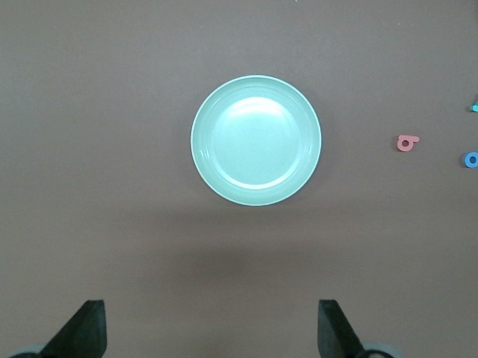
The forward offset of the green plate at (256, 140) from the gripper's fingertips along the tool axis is 410 mm.
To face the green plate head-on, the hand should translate 42 mm right and 76 mm up.
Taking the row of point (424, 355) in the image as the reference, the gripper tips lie above it.
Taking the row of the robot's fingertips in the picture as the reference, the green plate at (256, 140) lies above it.
